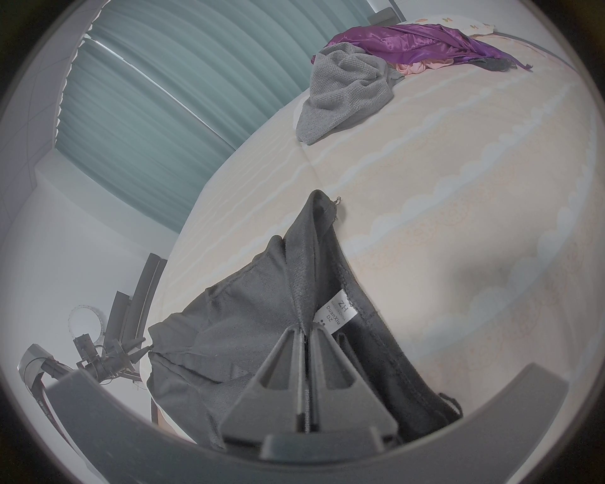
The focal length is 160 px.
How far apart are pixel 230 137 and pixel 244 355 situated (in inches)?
63.63

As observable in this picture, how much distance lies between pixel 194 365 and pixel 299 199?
0.269 meters

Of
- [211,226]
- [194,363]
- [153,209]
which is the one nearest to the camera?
[194,363]

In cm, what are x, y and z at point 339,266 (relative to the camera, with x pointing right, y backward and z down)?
(2.6, -11.3, 1.7)

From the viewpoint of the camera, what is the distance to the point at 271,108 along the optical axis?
1065 millimetres

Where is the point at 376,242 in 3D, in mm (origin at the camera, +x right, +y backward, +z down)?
(53, -110, 0)

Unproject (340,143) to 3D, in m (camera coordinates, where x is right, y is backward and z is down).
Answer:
(0.053, -0.200, -0.135)

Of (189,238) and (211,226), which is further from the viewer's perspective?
(189,238)

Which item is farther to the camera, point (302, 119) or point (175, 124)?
point (175, 124)

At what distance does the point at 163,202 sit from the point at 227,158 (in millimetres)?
1184

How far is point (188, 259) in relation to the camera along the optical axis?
411 mm

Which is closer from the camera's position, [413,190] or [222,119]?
[413,190]

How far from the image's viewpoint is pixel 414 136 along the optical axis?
0.128m

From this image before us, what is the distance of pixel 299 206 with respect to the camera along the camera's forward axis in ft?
0.621

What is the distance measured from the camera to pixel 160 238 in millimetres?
1912

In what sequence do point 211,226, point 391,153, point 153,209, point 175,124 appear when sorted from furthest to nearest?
point 153,209, point 175,124, point 211,226, point 391,153

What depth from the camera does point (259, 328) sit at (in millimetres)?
134

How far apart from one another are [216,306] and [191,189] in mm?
1982

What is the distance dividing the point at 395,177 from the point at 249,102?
57.50 inches

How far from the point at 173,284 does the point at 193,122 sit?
145.4cm

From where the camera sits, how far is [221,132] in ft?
3.872

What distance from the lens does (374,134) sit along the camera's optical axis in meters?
0.166

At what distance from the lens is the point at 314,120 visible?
0.238 metres
